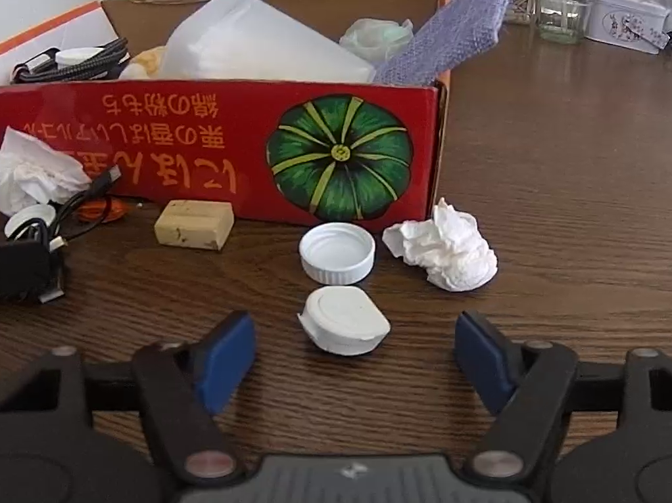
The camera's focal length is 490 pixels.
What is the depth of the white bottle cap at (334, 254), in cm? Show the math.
True size: about 3.0 cm
Endpoints: (299, 254), (375, 254)
Apparent size = 375 - 299 = 76 px
Depth = focal length * true size / apparent size = 490 * 3.0 / 76 = 19.3 cm
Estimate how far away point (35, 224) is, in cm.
19.0
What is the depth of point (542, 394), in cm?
7.5
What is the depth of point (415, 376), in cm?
15.6
